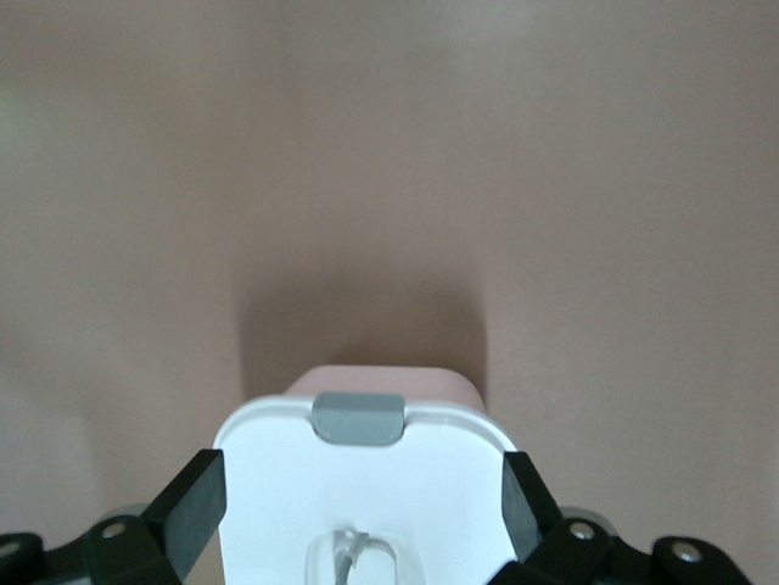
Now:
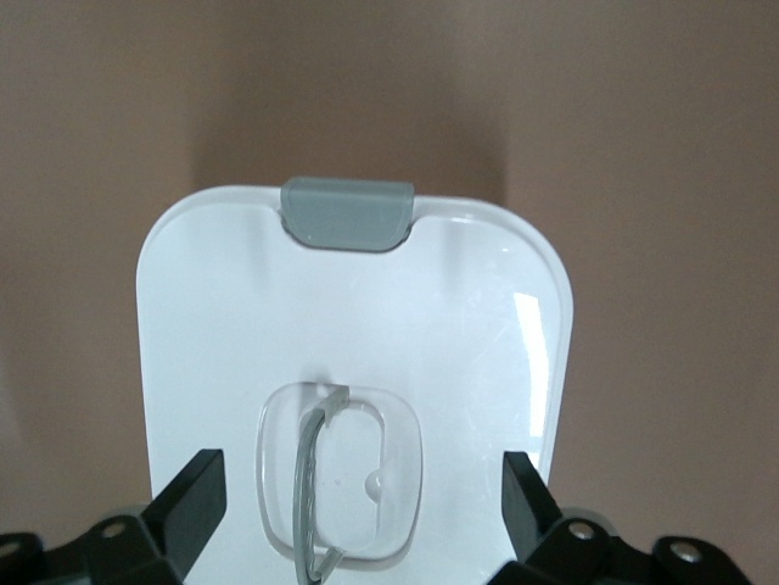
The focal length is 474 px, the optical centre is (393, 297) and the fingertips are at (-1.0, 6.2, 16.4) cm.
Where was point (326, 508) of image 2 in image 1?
out of view
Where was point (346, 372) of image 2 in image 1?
[365, 523]
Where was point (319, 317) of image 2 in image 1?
[343, 488]
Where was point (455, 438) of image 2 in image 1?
[448, 567]
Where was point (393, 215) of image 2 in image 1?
[391, 424]
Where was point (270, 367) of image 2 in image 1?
[311, 521]
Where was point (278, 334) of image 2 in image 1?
[314, 499]
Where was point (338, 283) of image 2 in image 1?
[355, 466]
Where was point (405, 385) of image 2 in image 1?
[409, 531]
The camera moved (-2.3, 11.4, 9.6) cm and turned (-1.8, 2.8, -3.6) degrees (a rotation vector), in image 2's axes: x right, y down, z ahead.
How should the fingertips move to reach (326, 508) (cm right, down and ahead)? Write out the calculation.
Match in image 1: out of view, so can't triangulate
Estimated depth ≈ 28.2 cm
Right of the camera = (x − centre x) × depth / focal length = (326 − 393) × 28.2 / 474 = -4.0 cm
Down from the camera = (y − centre y) × depth / focal length = (508 − 297) × 28.2 / 474 = 12.6 cm
Offset = (right, down, depth) − fingertips = (-4.0, 12.6, 28.2) − (-1.0, 6.2, 16.4) = (-3.0, 6.4, 11.8) cm
Between the fingers? no
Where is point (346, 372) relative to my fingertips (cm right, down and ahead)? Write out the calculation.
Match in image 1: (365, 523)
Lens distortion: small
With the camera's turn undone = (365, 523) rotated by (1.8, -2.8, 3.6) degrees = (329, 503)
Disparity in y = 503 − 372 = 131 px
Pixels from centre = 503 − 297 = 206 px
Depth = (focal length × move down − pixels from centre × move ahead) / disparity = (474 × 11.4 − 206 × 9.6) / 131 = (5403.6 − 1977.6) / 131 = 3426 / 131 = 26.2 cm
Right of the camera = (x − centre x) × depth / focal length = (346 − 393) × 26.2 / 474 = -2.6 cm
Down from the camera = (y − centre y) × depth / focal length = (372 − 297) × 26.2 / 474 = 4.1 cm
Offset = (right, down, depth) − fingertips = (-2.6, 4.1, 26.2) − (-1.0, 6.2, 16.4) = (-1.6, -2.1, 9.8) cm
Between the fingers? no
